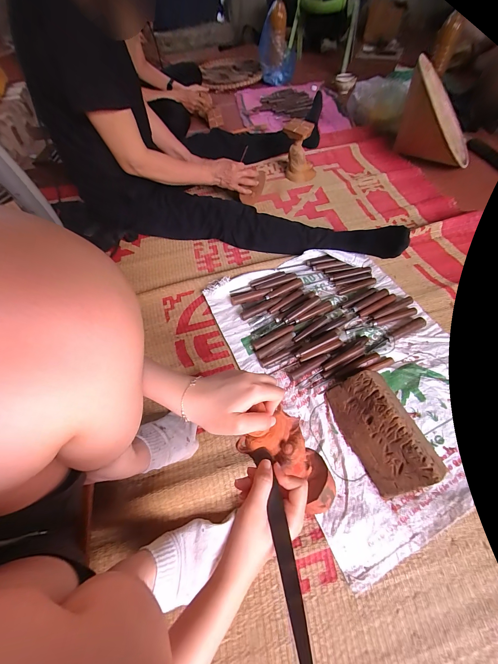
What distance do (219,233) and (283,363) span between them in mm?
455

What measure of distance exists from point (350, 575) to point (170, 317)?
627 mm

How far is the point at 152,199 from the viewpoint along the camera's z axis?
748 mm

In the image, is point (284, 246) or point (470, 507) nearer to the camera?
point (470, 507)

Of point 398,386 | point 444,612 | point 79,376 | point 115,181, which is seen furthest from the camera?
point 115,181

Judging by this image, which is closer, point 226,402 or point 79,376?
point 79,376

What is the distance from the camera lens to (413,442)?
1.438 ft

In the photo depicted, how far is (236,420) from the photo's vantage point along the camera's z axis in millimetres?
282

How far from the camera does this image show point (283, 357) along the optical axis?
0.606 meters

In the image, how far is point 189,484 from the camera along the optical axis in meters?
0.471

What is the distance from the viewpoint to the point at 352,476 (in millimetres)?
475

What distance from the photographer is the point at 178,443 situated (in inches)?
19.82

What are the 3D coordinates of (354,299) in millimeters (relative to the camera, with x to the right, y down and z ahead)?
(276, -85, 676)

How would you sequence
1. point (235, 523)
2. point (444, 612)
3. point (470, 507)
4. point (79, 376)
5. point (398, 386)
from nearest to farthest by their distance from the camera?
1. point (79, 376)
2. point (235, 523)
3. point (444, 612)
4. point (470, 507)
5. point (398, 386)

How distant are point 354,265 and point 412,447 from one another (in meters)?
0.483

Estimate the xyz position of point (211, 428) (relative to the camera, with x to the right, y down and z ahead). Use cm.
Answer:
(-4.2, 10.8, 29.1)

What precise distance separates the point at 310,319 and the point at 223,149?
0.845 meters

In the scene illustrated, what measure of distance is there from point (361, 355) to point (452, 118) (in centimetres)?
120.6

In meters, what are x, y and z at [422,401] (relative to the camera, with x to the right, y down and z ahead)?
(0.357, 0.142, 0.533)

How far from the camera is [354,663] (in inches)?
14.30

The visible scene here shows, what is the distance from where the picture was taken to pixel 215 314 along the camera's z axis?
681 millimetres

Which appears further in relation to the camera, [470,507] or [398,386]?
[398,386]

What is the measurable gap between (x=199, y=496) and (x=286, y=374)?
0.293 meters
